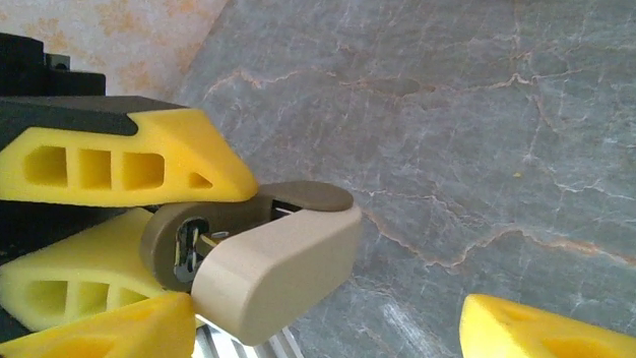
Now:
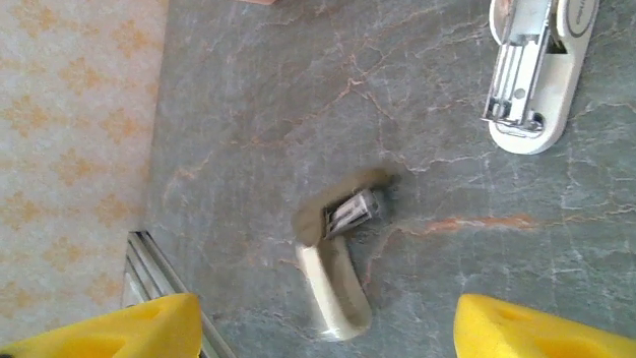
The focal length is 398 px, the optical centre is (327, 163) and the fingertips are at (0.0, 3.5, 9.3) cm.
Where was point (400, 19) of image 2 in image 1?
[607, 45]
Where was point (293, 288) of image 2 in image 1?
[359, 237]
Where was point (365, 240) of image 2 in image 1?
[472, 226]
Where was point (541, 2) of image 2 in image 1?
out of view
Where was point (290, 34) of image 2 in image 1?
[453, 0]
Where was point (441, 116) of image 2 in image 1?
[618, 152]
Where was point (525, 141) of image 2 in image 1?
out of view
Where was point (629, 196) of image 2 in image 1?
out of view
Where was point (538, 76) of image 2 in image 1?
out of view
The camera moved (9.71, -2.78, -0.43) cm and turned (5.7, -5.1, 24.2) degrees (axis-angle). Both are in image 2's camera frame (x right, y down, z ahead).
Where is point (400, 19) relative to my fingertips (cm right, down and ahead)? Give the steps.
Same point in image 1: (607, 45)
Lens distortion: small
Without the rotation = (607, 45) rotated by (-5.7, 5.1, -24.2) degrees = (581, -33)
Shift in x = 581 - 400 = 181 px
Pixels from centre = 581 - 327 = 254 px
Depth = (focal length * move right - pixels from centre * move ahead) / shift = (398 * 9.71 - 254 * (-0.43)) / 181 = (3864.58 - (-109.22)) / 181 = 3973.8 / 181 = 22.0 cm
Right of the camera = (x - centre x) * depth / focal length = (400 - 327) * 22.0 / 398 = 4.0 cm
Down from the camera = (y - centre y) * depth / focal length = (19 - 163) * 22.0 / 398 = -8.0 cm
From the fingertips = (right, down, depth) - fingertips = (4.0, -8.0, 22.0) - (0.0, 3.5, 9.3) = (4.0, -11.5, 12.7) cm
Would closing now pinch that exact spot? no
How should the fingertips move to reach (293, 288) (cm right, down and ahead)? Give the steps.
Same point in image 1: (359, 237)
Lens distortion: small
Without the rotation = (359, 237) rotated by (-5.7, 5.1, -24.2) degrees = (432, 251)
Shift in x = 432 - 293 = 139 px
Pixels from centre = 432 - 327 = 105 px
Depth = (focal length * move right - pixels from centre * move ahead) / shift = (398 * 9.71 - 105 * (-0.43)) / 139 = (3864.58 - (-45.15)) / 139 = 3909.73 / 139 = 28.1 cm
Right of the camera = (x - centre x) * depth / focal length = (293 - 327) * 28.1 / 398 = -2.4 cm
Down from the camera = (y - centre y) * depth / focal length = (288 - 163) * 28.1 / 398 = 8.8 cm
From the fingertips = (right, down, depth) - fingertips = (-2.4, 8.8, 28.1) - (0.0, 3.5, 9.3) = (-2.4, 5.3, 18.8) cm
Would closing now pinch that exact spot? no
